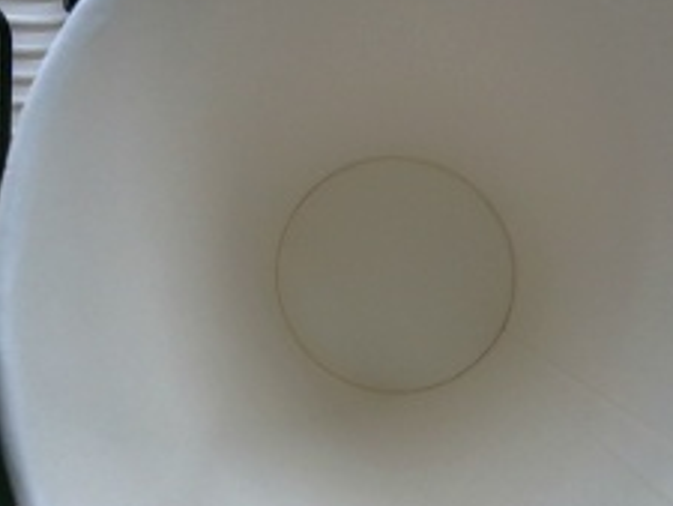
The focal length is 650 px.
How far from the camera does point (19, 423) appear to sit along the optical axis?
0.06 metres

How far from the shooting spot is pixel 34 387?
66 mm

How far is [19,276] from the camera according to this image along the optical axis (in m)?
0.06

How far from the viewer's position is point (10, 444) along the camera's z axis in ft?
0.21

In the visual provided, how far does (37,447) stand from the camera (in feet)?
0.21

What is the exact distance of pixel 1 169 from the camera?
1.045ft

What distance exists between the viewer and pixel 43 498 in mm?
63
